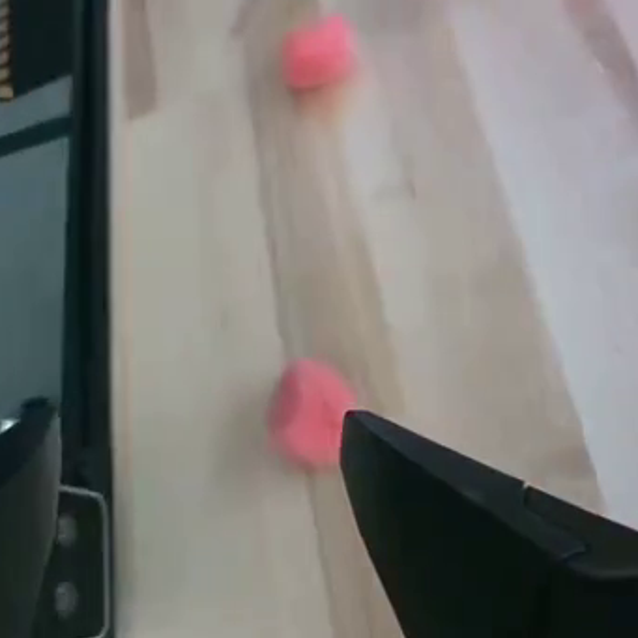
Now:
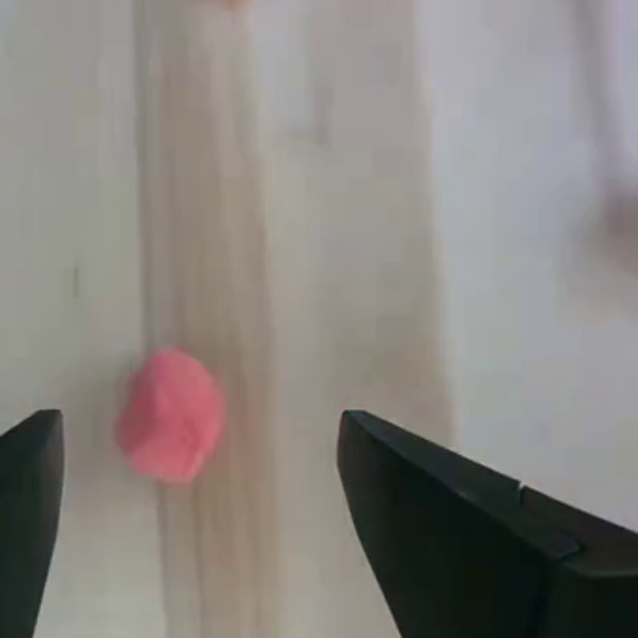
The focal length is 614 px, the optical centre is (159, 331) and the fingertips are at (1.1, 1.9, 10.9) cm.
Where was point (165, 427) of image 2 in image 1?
[307, 422]
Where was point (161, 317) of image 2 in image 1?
[295, 339]
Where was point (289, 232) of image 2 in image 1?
[394, 263]
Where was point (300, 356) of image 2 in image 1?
[419, 359]
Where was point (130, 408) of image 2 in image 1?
[276, 411]
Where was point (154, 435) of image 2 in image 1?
[297, 429]
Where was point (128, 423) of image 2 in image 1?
[276, 424]
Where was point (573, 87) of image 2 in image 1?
[617, 114]
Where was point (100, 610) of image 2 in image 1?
[257, 582]
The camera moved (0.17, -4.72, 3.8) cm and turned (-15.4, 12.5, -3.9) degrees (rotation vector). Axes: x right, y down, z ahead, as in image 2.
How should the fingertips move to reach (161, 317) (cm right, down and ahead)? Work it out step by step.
Same point in image 1: (295, 339)
Lens distortion: small
Without the rotation = (295, 339) rotated by (15.4, -12.5, 3.9) degrees = (165, 177)
Shift in y = 177 − 317 = -140 px
Pixels from centre = 177 − 331 = -154 px
Depth = (focal length × move down − pixels from centre × move ahead) / shift = (614 × (-4.72) − (-154) × 3.8) / (-140) = (-2898.08 − (-585.2)) / (-140) = -2312.88 / (-140) = 16.5 cm
Right of the camera = (x − centre x) × depth / focal length = (161 − 159) × 16.5 / 614 = 0.1 cm
Down from the camera = (y − centre y) × depth / focal length = (317 − 331) × 16.5 / 614 = -0.4 cm
From the fingertips = (right, down, depth) − fingertips = (0.1, -0.4, 16.5) − (1.1, 1.9, 10.9) = (-1.0, -2.3, 5.6) cm
Would closing now pinch that exact spot? no
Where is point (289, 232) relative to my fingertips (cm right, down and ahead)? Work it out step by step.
Same point in image 1: (394, 263)
Lens distortion: small
Without the rotation = (394, 263) rotated by (15.4, -12.5, 3.9) degrees = (269, 108)
Shift in y = 108 − 232 = -124 px
Pixels from centre = 108 − 331 = -223 px
Depth = (focal length × move down − pixels from centre × move ahead) / shift = (614 × (-4.72) − (-223) × 3.8) / (-124) = (-2898.08 − (-847.4)) / (-124) = -2050.68 / (-124) = 16.5 cm
Right of the camera = (x − centre x) × depth / focal length = (289 − 159) × 16.5 / 614 = 3.5 cm
Down from the camera = (y − centre y) × depth / focal length = (232 − 331) × 16.5 / 614 = -2.7 cm
From the fingertips = (right, down, depth) − fingertips = (3.5, -2.7, 16.5) − (1.1, 1.9, 10.9) = (2.4, -4.6, 5.6) cm
Would closing now pinch that exact spot? no
